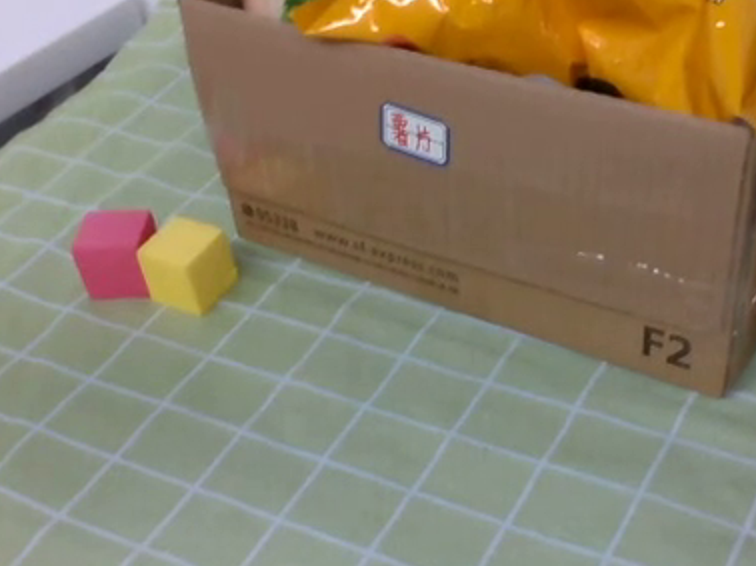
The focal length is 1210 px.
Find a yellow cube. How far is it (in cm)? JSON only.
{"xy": [187, 257], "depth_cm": 63.7}
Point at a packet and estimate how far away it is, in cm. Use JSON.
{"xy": [685, 17], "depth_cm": 49.8}
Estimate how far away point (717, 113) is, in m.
0.496
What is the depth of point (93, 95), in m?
0.797
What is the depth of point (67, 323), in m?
0.645
